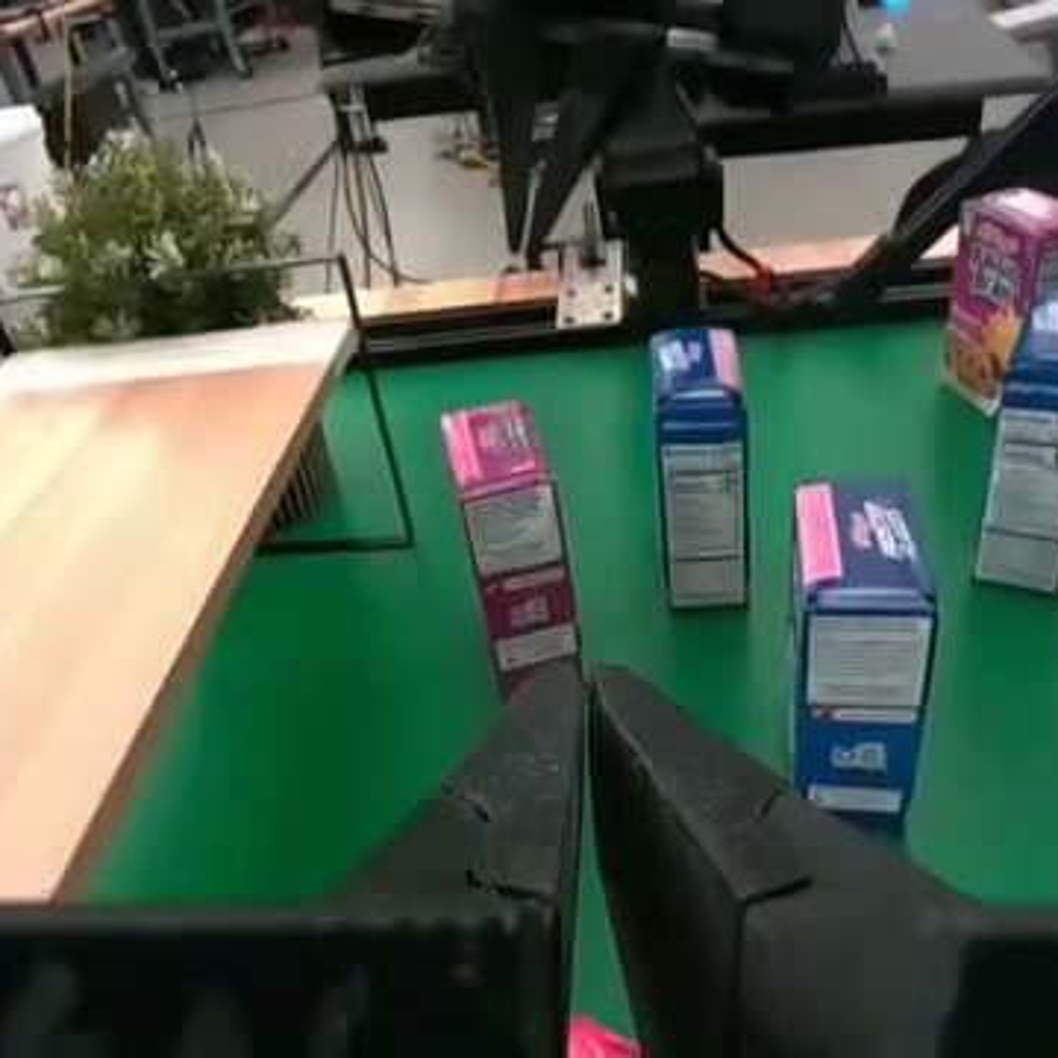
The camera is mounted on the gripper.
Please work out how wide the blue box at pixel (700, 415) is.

3.8 centimeters.

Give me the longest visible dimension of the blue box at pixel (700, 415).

13.6 centimeters.

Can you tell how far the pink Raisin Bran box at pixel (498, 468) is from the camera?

39.7 centimeters.

